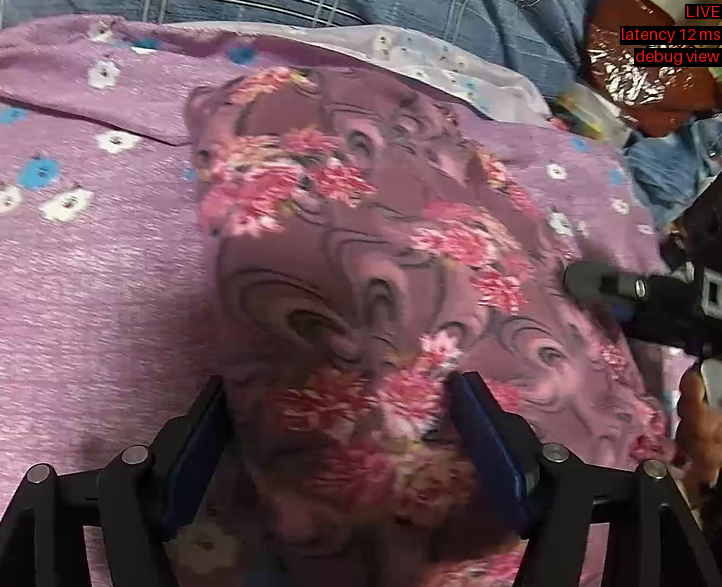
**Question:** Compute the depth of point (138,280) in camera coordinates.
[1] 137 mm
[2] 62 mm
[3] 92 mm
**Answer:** 1

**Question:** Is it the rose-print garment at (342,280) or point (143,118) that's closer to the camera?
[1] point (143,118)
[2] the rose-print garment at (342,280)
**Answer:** 2

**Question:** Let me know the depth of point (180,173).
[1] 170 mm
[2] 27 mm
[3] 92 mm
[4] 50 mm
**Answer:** 1

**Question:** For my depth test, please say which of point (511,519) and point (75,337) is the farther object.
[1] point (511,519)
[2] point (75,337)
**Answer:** 2

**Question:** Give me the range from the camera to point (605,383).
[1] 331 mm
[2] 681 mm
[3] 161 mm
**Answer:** 3

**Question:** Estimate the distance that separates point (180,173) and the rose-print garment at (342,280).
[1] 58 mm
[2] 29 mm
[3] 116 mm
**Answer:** 3

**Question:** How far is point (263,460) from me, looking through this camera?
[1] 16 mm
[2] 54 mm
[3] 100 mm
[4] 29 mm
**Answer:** 3

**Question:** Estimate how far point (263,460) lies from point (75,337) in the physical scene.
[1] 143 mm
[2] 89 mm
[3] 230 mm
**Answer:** 2

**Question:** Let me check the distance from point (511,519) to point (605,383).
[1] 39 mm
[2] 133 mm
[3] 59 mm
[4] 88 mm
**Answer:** 2

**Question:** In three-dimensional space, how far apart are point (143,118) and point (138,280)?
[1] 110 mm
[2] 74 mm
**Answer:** 1

